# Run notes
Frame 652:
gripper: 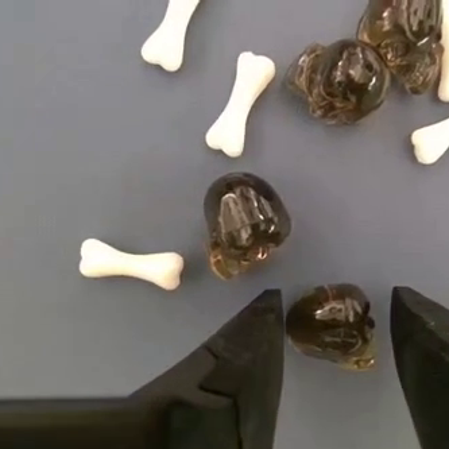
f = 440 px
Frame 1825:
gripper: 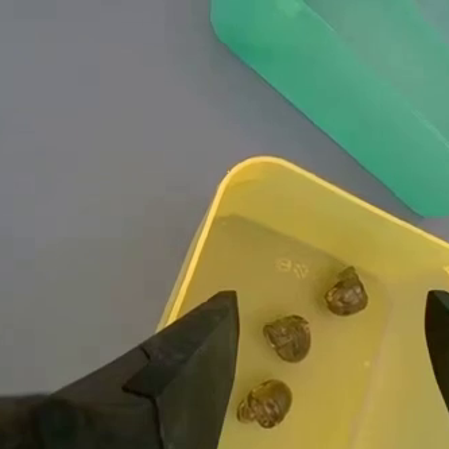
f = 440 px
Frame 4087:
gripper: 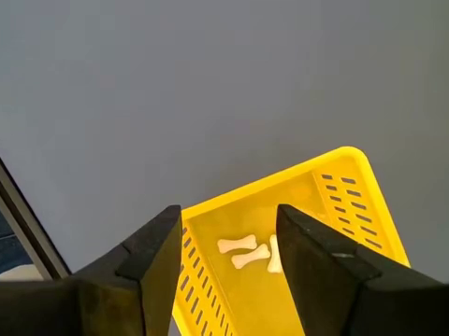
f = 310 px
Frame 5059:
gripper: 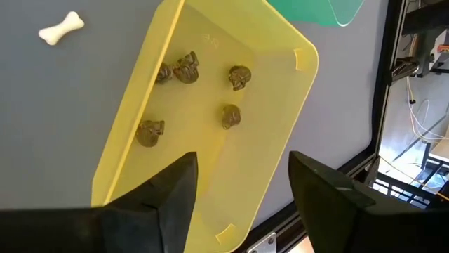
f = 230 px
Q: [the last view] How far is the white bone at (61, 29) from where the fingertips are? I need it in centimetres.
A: 13.8 centimetres.
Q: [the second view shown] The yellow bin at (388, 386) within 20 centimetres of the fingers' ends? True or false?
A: true
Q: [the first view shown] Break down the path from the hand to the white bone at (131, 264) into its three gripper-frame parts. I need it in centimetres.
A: 5.0 centimetres to the left, 1.3 centimetres up and 0.2 centimetres forward, relative to the hand.
